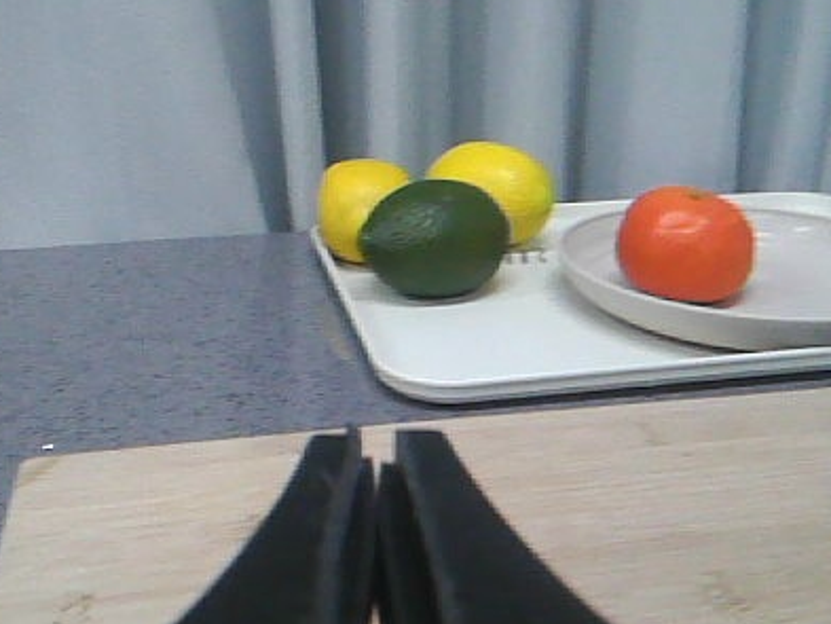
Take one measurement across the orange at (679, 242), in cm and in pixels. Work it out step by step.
Actual size ≈ 6.8 cm
Edge pixels: (620, 230), (753, 257)
Size in pixels = √((753 − 620)² + (257 − 230)²) = 136 px
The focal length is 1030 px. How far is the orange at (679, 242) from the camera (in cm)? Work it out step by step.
Depth = focal length × actual size / size in pixels = 1030 × 6.8 / 136 = 51.5 cm
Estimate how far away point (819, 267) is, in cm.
61.2
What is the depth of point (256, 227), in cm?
71.1
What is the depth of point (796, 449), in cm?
38.8
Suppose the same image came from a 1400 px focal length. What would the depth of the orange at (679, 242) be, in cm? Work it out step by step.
Depth = focal length × actual size / size in pixels = 1400 × 6.8 / 136 = 70.0 cm
